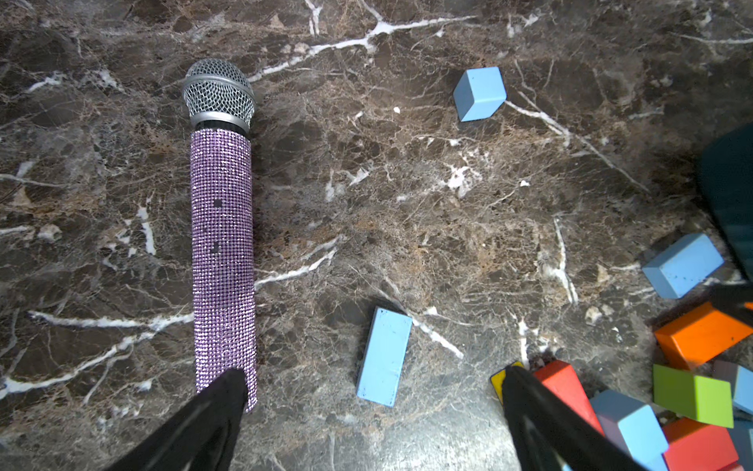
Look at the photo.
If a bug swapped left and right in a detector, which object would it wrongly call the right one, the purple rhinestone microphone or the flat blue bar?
The purple rhinestone microphone

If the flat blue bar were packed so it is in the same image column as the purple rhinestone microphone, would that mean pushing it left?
Yes

